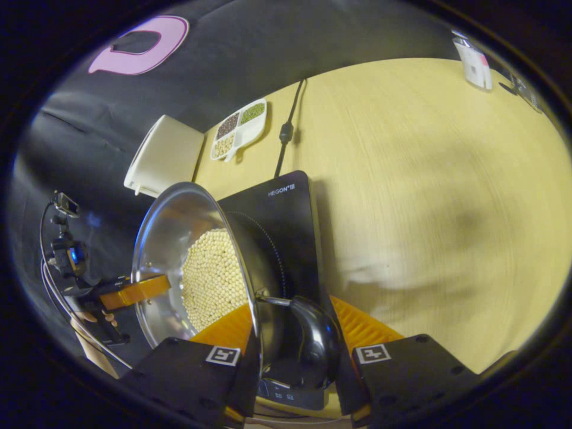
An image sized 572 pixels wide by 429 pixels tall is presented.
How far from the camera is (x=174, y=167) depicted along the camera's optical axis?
0.399 m

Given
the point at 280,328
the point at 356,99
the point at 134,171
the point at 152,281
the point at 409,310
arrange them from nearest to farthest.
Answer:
the point at 280,328
the point at 409,310
the point at 152,281
the point at 356,99
the point at 134,171

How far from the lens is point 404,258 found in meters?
0.164

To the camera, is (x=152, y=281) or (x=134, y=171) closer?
(x=152, y=281)

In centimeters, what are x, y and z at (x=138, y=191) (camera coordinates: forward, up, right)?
(35.6, 6.5, -35.7)

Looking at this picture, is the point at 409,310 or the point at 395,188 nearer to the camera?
the point at 409,310

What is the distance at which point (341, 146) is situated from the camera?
0.798 ft

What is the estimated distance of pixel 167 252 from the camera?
0.849 ft

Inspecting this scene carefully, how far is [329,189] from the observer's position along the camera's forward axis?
23.6 cm

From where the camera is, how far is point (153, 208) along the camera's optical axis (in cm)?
23.1

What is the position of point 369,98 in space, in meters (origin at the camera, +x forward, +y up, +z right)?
(0.237, 0.221, 0.135)

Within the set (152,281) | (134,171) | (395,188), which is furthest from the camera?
(134,171)

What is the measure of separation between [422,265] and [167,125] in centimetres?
59.9

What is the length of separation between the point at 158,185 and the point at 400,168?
475 millimetres

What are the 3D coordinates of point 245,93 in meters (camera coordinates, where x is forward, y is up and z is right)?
(0.380, 0.343, -0.104)

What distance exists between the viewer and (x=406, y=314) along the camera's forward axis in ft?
0.465

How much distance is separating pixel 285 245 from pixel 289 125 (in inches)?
8.47

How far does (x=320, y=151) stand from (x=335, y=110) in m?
0.099

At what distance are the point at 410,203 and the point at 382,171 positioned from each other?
56mm

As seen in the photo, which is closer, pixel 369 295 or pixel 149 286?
pixel 369 295

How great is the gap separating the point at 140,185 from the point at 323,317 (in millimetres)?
463

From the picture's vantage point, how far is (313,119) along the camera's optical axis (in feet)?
0.943

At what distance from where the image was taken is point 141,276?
0.230 metres
